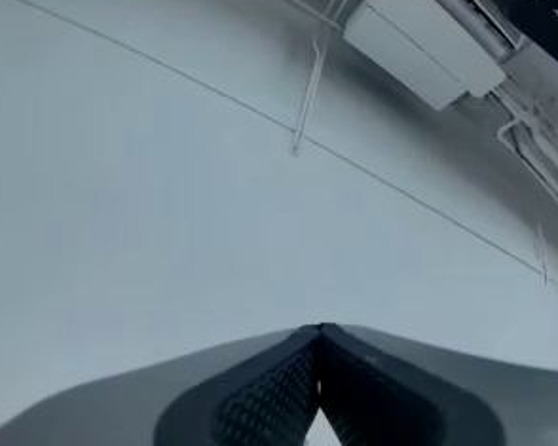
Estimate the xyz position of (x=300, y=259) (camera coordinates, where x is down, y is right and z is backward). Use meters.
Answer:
(0.137, 0.081, -1.078)

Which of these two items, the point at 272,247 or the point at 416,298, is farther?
the point at 416,298

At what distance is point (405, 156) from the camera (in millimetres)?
1587

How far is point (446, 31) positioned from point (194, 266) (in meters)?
1.711

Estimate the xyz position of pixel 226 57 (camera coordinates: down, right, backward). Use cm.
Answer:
(-79.9, -27.1, -126.1)

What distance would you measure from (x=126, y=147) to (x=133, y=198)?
0.198m

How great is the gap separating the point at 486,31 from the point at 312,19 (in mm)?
1132

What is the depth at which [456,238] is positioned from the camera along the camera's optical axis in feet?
5.052

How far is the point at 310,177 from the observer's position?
1.229 m

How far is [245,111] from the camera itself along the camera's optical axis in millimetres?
1204

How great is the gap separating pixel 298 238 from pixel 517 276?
1.823 m

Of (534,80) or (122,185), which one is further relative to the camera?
(534,80)

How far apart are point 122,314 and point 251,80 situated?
111.3 centimetres

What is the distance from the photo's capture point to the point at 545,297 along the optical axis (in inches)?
72.81

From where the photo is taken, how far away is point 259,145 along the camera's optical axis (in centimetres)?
117.5

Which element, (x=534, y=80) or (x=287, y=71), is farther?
(x=534, y=80)

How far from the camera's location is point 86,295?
29.62 inches

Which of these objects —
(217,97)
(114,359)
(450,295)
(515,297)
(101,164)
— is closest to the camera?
(114,359)

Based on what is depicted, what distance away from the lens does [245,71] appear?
128.3cm

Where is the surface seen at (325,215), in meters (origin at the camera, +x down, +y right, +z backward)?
(-0.030, 0.195, -1.196)

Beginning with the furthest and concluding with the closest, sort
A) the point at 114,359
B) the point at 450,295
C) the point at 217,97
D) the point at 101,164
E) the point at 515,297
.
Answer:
1. the point at 515,297
2. the point at 450,295
3. the point at 217,97
4. the point at 101,164
5. the point at 114,359

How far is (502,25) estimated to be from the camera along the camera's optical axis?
1084 mm

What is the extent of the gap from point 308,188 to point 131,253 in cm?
72.0
